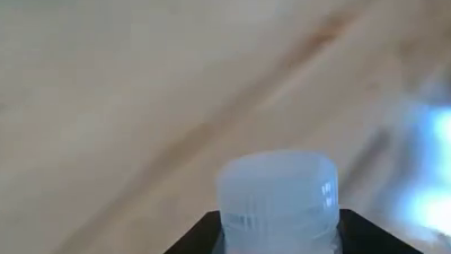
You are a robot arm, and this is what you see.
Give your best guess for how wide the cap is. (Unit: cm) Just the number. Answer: 2.8
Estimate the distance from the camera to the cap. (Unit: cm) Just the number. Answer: 8.1
